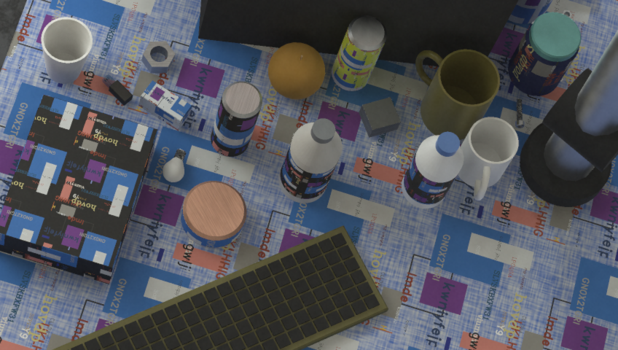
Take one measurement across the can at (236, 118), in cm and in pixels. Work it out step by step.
Real size ≈ 5.2 cm
Edge pixels: (217, 112), (254, 125)
Size in pixels = sqrt((254 - 217)^2 + (125 - 112)^2) = 39 px
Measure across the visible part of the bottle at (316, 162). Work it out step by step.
Real size ≈ 6.6 cm
Edge pixels: (288, 150), (334, 170)
Size in pixels = sqrt((334 - 288)^2 + (170 - 150)^2) = 50 px
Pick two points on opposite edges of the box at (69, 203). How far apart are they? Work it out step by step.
Real size ≈ 21.4 cm
Edge pixels: (49, 265), (99, 111)
Size in pixels = sqrt((99 - 49)^2 + (265 - 111)^2) = 162 px
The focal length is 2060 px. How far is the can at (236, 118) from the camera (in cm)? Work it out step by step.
Depth = focal length * real size / size in pixels = 2060 * 5.2 / 39 = 274.7 cm
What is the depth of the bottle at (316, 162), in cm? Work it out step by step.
Depth = focal length * real size / size in pixels = 2060 * 6.6 / 50 = 271.9 cm
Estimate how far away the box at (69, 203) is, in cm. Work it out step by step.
Depth = focal length * real size / size in pixels = 2060 * 21.4 / 162 = 272.1 cm
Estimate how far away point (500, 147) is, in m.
2.838
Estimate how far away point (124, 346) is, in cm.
264.3
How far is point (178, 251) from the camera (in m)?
2.724
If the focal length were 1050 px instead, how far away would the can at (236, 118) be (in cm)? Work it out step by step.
Depth = focal length * real size / size in pixels = 1050 * 5.2 / 39 = 140.0 cm
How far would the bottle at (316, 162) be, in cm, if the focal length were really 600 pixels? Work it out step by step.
Depth = focal length * real size / size in pixels = 600 * 6.6 / 50 = 79.2 cm
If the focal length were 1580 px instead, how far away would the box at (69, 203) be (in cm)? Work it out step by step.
Depth = focal length * real size / size in pixels = 1580 * 21.4 / 162 = 208.7 cm
